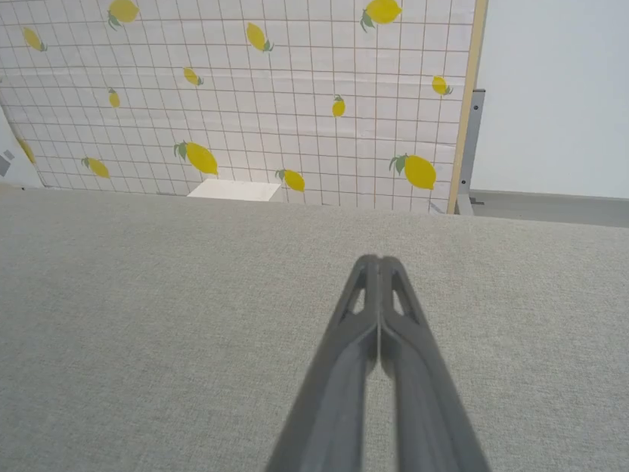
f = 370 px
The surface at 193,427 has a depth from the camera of 229 mm.
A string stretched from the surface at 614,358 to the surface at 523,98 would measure 787 mm.
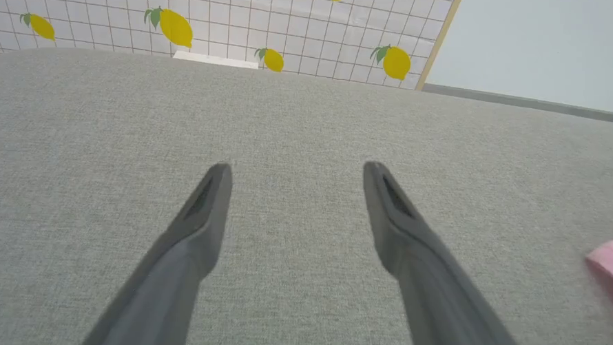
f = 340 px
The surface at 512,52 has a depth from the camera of 1043 mm.
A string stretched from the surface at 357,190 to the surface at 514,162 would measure 171 mm.
